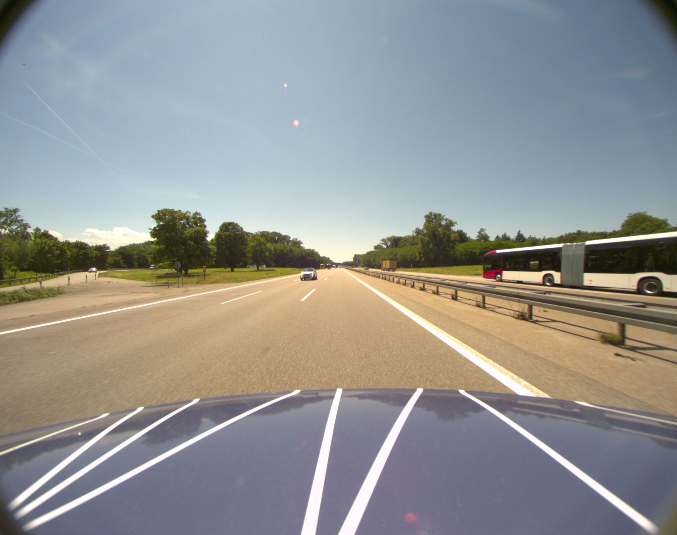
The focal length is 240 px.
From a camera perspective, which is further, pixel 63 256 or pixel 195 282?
pixel 63 256

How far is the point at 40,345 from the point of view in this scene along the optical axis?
582 centimetres

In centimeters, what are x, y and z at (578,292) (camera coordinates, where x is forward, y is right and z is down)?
(1504, 1508, 143)

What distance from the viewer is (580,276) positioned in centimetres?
1631

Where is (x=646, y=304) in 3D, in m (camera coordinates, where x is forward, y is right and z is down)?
(10.21, 13.14, 1.47)

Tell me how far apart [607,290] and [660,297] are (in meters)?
4.02

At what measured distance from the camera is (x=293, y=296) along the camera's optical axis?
1375 centimetres

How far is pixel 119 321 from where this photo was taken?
833 cm

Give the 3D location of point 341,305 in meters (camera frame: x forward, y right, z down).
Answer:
(9.98, 0.07, 1.48)

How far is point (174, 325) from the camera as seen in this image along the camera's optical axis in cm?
755

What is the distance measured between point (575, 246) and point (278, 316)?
20.9 meters

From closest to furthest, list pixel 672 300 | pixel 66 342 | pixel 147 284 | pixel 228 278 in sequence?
pixel 66 342 → pixel 672 300 → pixel 147 284 → pixel 228 278

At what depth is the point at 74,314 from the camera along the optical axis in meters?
10.2

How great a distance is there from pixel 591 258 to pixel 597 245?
2.86 ft

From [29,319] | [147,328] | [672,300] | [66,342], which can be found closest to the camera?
[66,342]

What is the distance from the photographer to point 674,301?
11347 mm

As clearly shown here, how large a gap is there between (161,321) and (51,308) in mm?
9214

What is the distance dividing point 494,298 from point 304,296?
9.40 meters

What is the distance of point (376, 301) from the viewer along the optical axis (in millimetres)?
10874

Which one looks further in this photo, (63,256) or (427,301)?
(63,256)

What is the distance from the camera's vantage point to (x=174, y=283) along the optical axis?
1153 inches

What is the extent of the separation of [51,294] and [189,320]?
1655cm

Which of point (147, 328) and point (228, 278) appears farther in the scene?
point (228, 278)
